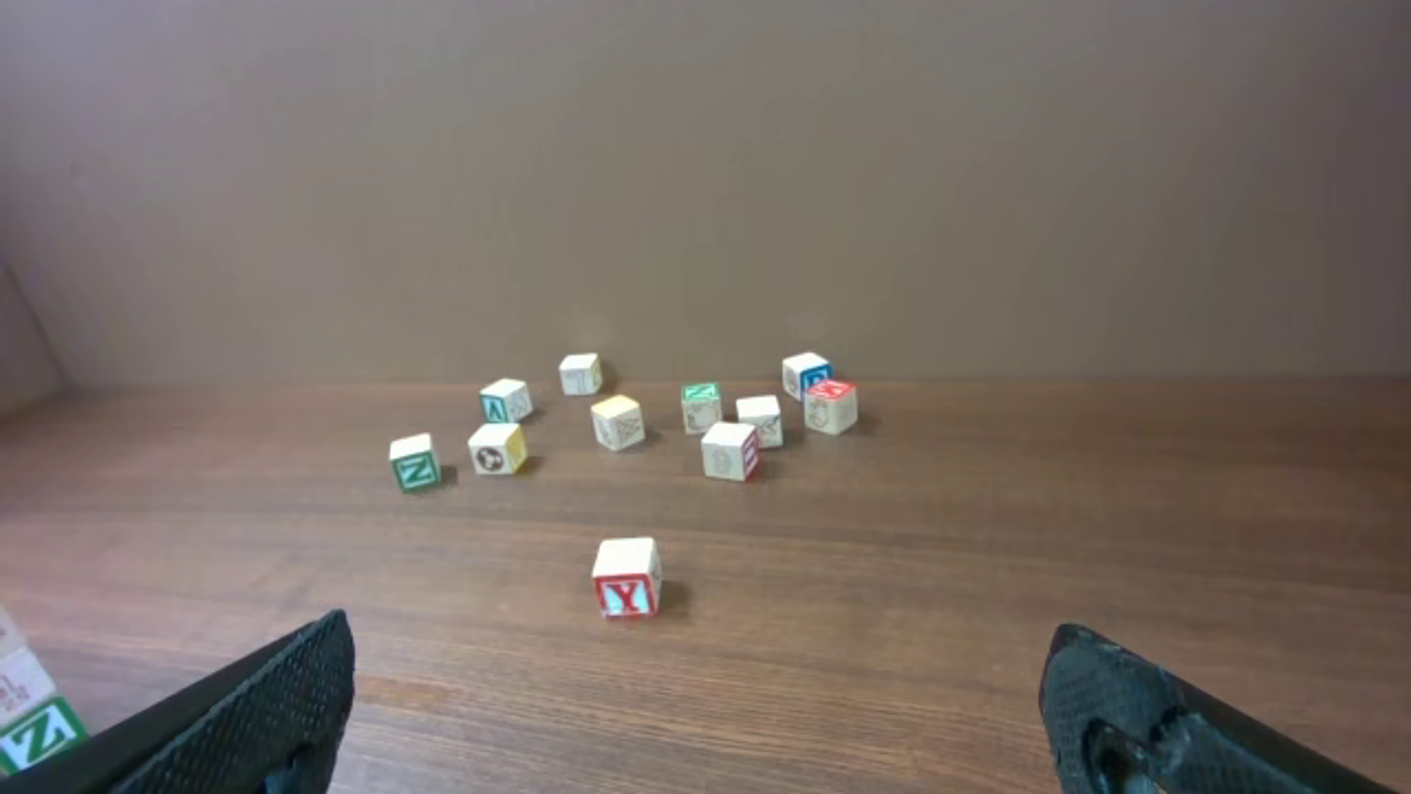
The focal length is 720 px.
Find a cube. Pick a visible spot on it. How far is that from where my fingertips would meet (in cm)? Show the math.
Where the fingertips would meet: at (696, 658), depth: about 9.5 cm
Cube: at (629, 565), depth: about 38.0 cm
Forward = object depth - fingertip depth = 38.0 - 9.5 = 28.5 cm
Right of the fingertips: about -3.6 cm
Down from the fingertips: about 5.5 cm
Distance = sqrt(forward^2 + right^2 + down^2) = sqrt(28.5^2 + (-3.6)^2 + 5.5^2) = 29.2 cm
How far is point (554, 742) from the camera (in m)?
0.319
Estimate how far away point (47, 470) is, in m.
0.667
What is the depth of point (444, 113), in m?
0.621
